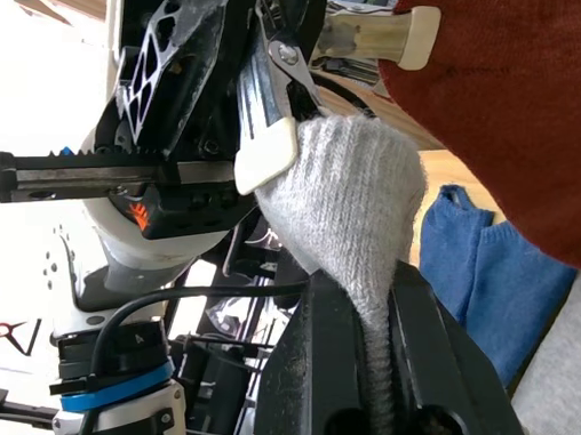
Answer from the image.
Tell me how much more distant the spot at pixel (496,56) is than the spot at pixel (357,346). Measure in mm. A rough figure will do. Roughly 92 millimeters.
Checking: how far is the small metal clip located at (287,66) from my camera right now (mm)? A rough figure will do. The depth is 102 millimeters.
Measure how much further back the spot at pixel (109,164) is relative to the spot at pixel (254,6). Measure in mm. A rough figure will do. About 32 millimeters further away.
